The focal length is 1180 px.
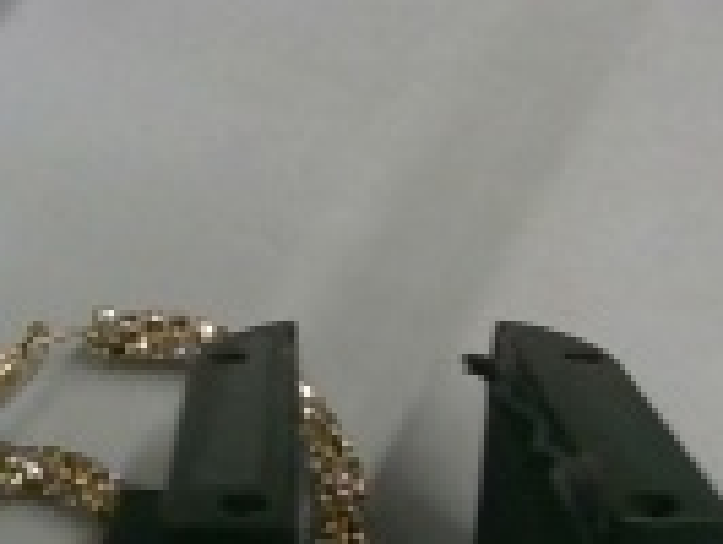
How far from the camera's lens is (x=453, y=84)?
14.3 cm

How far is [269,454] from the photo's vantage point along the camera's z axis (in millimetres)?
78

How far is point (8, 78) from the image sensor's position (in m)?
0.14

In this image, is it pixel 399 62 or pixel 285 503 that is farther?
pixel 399 62

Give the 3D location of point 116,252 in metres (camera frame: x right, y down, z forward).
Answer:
(-0.027, -0.002, 0.129)

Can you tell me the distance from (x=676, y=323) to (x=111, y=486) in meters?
0.06

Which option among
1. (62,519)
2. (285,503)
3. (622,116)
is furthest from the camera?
(622,116)

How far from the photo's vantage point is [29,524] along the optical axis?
0.11 metres

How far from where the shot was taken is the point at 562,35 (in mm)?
148

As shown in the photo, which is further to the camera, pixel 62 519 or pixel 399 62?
pixel 399 62

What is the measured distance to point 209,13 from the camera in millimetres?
149

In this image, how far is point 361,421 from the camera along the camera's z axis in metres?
0.12

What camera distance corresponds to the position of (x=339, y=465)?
0.12 metres

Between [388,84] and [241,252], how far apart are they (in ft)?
0.10

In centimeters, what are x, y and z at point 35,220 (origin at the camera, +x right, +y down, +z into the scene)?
(-3.7, -0.6, 13.1)

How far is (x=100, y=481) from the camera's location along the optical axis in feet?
0.37

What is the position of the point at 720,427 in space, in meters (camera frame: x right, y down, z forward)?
(0.036, 0.016, 0.119)

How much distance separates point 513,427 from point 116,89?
76mm

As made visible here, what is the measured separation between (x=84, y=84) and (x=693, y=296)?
7.4cm

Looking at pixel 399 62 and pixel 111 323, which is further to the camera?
pixel 399 62

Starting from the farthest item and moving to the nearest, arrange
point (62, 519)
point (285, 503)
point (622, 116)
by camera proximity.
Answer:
point (622, 116) → point (62, 519) → point (285, 503)

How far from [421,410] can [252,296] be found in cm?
2.2
